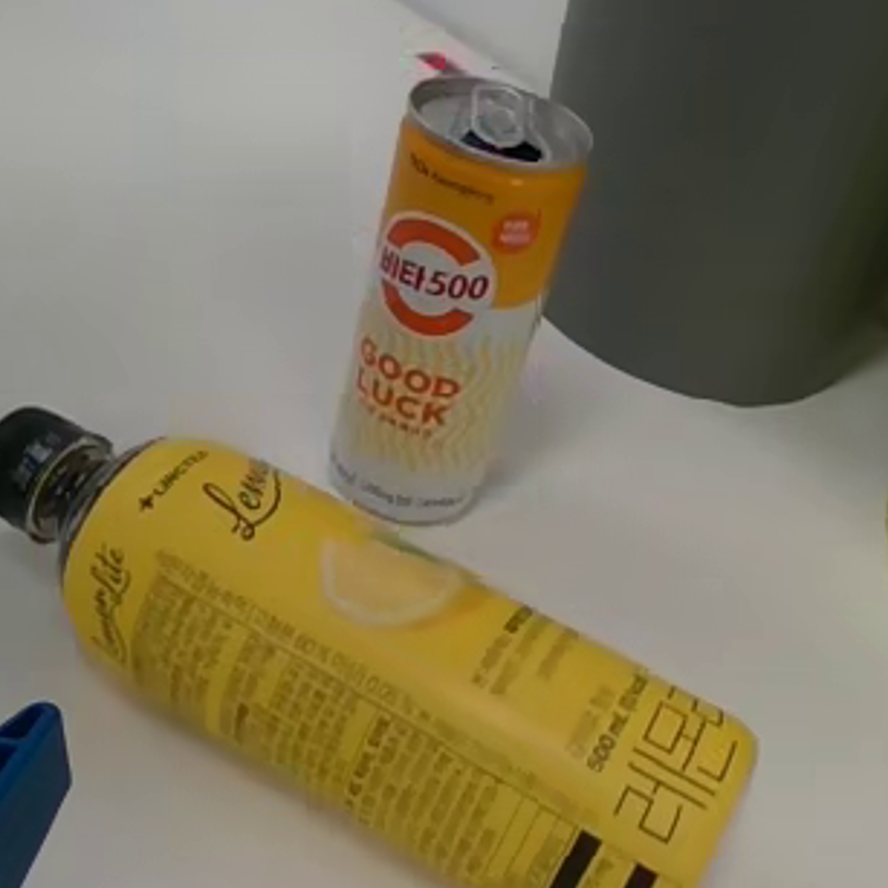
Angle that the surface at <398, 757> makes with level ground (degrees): 63
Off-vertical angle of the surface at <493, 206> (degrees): 2
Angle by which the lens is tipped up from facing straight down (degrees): 51
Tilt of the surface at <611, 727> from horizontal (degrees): 11
